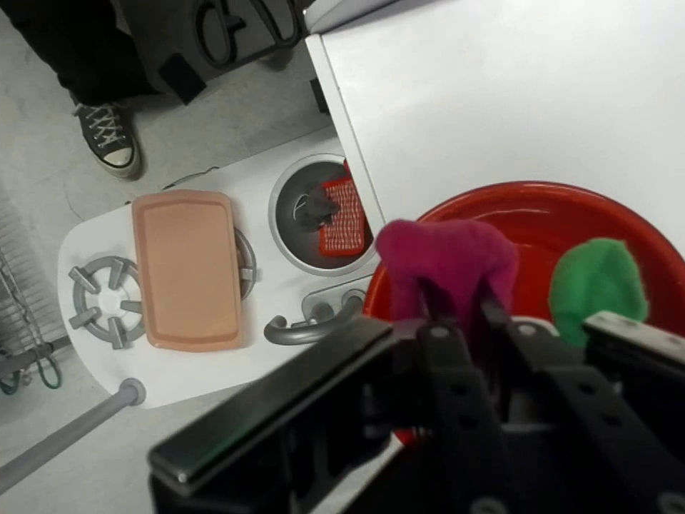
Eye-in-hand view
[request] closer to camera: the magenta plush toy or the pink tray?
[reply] the magenta plush toy
